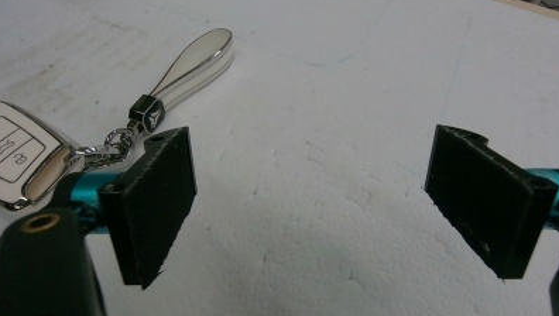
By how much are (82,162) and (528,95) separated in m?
0.276

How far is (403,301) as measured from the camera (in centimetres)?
12.5

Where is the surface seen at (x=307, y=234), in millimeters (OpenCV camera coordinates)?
(13, 35, 140)

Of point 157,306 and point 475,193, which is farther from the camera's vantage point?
point 157,306

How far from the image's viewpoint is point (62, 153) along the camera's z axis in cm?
14.0

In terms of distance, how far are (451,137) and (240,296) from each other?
9.7 cm

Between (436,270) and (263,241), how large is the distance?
0.255ft

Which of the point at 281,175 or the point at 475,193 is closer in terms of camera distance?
the point at 475,193

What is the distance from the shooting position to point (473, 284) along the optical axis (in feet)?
0.427

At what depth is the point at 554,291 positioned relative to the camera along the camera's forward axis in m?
0.062

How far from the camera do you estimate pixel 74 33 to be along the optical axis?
21.7 centimetres

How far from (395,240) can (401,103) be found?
3.71 inches

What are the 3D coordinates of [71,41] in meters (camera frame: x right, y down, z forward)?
(-0.142, -0.079, 0.211)

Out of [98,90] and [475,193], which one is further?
[98,90]

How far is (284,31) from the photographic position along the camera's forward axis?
235 millimetres

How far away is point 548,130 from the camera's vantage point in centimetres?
18.8

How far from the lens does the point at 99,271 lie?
0.125 metres

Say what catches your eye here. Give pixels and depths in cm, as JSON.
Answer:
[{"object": "tag", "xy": [192, 58], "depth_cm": 18.3}, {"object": "fob", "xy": [19, 160], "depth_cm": 13.6}]
